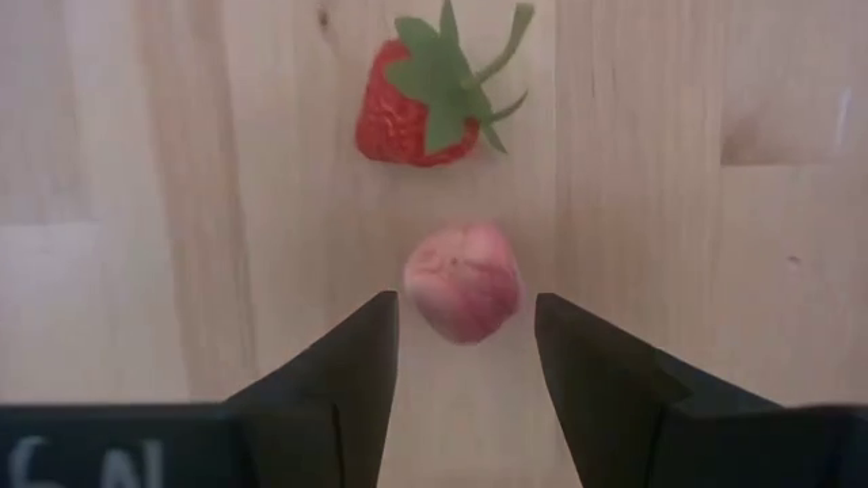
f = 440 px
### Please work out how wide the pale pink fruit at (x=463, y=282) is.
The pale pink fruit at (x=463, y=282): about 1.1 in.

